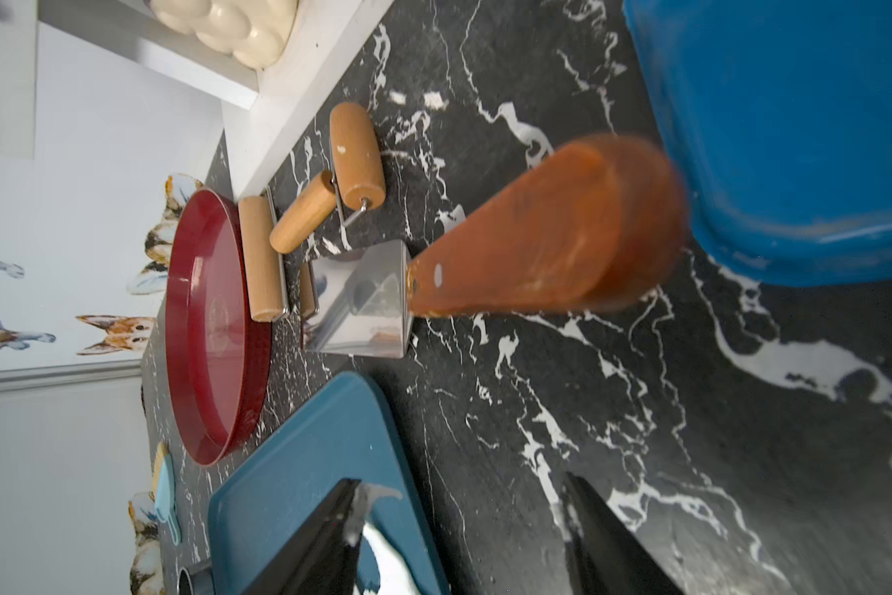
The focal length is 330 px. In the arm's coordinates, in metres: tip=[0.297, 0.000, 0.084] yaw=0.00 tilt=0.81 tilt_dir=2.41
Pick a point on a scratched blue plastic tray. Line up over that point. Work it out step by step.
Scratched blue plastic tray: pixel (338, 439)
Where the gripper would land: (560, 431)
Gap right in the picture ≈ -0.169 m
Gap up in the picture ≈ -0.038 m
Picture right, in the arm's axes = (cos(yaw), sin(yaw)) = (cos(0.00), sin(0.00)) = (1.000, 0.000)
Picture up, in the arm's axes = (-sin(yaw), cos(yaw)) = (0.000, 1.000)
Move = gap right × picture right + gap up × picture up = -0.169 × (1.000, 0.000) + (-0.038) × (0.000, 1.000) = (-0.169, -0.038) m
Target = tip + move = (0.297, 0.000) + (-0.169, -0.038) = (0.128, -0.038) m
Length of the move = √((-0.169)² + (-0.038)²) = 0.173 m
Lined up already (within 0.02 m)? 0.173 ≥ 0.02, so no
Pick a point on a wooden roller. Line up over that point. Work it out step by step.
Wooden roller: pixel (358, 169)
Where the gripper would land: (560, 431)
Gap right in the picture ≈ -0.114 m
Gap up in the picture ≈ 0.131 m
Picture right, in the arm's axes = (cos(yaw), sin(yaw)) = (cos(0.00), sin(0.00)) = (1.000, 0.000)
Picture up, in the arm's axes = (-sin(yaw), cos(yaw)) = (0.000, 1.000)
Move = gap right × picture right + gap up × picture up = -0.114 × (1.000, 0.000) + 0.131 × (0.000, 1.000) = (-0.114, 0.131) m
Target = tip + move = (0.297, 0.000) + (-0.114, 0.131) = (0.183, 0.131) m
Length of the move = √((-0.114)² + 0.131²) = 0.174 m
Lined up already (within 0.02 m)? 0.174 ≥ 0.02, so no
